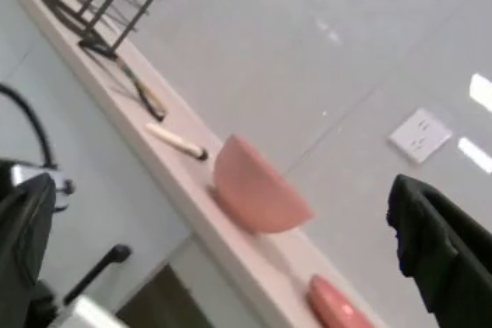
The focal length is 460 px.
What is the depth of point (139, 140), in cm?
51.6
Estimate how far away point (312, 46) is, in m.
1.091
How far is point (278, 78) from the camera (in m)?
1.121
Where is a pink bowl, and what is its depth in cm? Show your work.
Location: (259, 189)
Edges: (216, 157), (289, 230)
Span in pixels = sqrt((289 - 216)^2 + (230 - 157)^2) = 103 px
Physical span: about 12.5 cm
Distance from the camera = focal length * physical span / span in pixels = 460 * 12.5 / 103 = 55.8 cm
